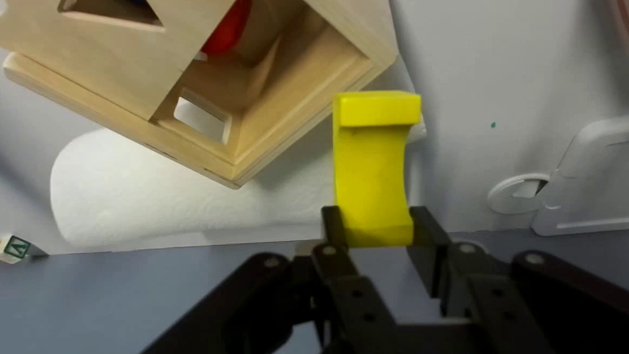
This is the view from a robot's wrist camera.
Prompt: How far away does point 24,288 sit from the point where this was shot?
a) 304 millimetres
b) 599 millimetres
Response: b) 599 millimetres

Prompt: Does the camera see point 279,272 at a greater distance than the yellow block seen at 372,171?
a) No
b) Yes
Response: a) No

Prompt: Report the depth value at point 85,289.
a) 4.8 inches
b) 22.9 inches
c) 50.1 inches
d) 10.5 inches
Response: b) 22.9 inches

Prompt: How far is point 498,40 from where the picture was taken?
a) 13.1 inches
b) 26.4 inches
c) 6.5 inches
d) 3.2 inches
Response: a) 13.1 inches

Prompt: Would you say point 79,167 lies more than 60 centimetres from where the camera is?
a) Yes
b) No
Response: b) No

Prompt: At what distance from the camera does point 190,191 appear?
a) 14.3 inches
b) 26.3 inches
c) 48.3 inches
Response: a) 14.3 inches

